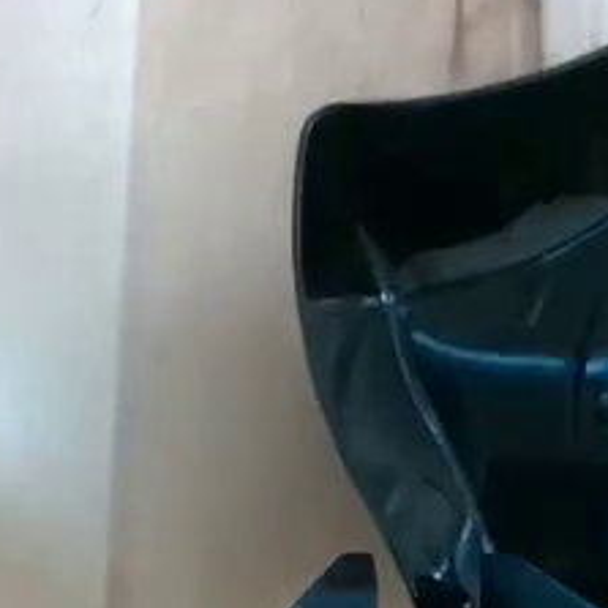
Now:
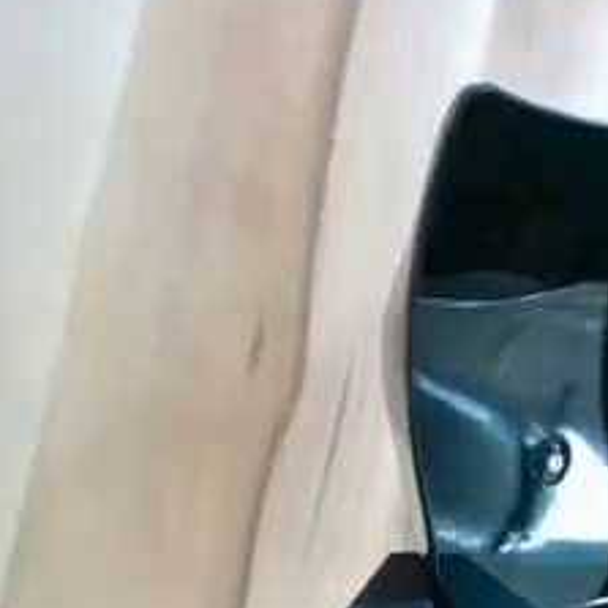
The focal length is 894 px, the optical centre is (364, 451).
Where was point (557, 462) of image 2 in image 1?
moved
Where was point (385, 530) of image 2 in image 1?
out of view
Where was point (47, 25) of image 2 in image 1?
out of view
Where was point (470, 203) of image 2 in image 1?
moved
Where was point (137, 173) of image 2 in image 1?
out of view
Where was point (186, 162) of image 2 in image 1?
out of view
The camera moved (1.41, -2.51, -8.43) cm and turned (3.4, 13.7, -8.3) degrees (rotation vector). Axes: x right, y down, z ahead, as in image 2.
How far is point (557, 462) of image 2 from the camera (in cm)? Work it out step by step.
Same point in image 1: it moved, so can't triangulate
Depth: about 14.8 cm
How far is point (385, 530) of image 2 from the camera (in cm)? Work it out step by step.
Same point in image 1: out of view, so can't triangulate
Depth: about 23.1 cm
